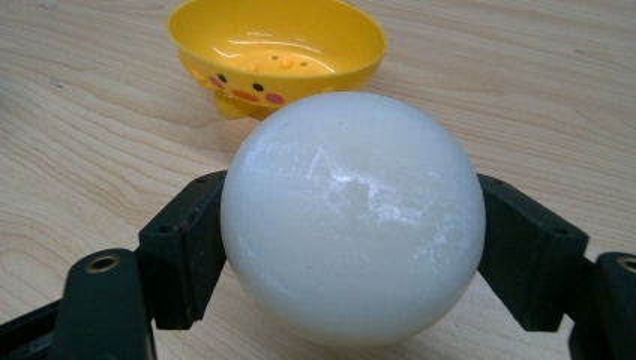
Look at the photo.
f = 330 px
As the crow flies, the spot at 129,83 to the yellow bowl at 276,51 is 119mm.
From the lens, the white ball at 353,218 is about 70mm away.
The 3D distance between the white ball at 353,218 and the spot at 123,315 comes to 45mm.
Between the spot at 572,263 and the yellow bowl at 276,51, the one that comes first in depth is the spot at 572,263.
The spot at 248,48 appears at a camera distance of 216mm.
The z-distance from the camera to the spot at 605,299 is 57mm.
The spot at 276,282 has a depth from the camera of 69mm.
